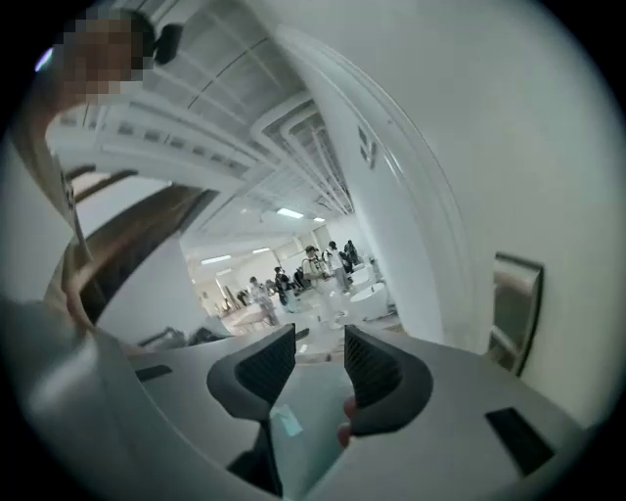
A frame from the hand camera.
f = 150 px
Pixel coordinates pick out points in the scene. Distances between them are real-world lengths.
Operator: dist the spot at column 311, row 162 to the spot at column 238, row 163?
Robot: Around 0.88 meters.
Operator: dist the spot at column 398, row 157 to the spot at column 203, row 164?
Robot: Around 1.63 meters.
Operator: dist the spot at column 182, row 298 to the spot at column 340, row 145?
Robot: Around 2.74 meters.
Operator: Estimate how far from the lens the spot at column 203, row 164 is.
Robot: About 1.09 meters from the camera.
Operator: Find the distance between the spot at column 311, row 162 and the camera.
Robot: Its depth is about 1.60 meters.
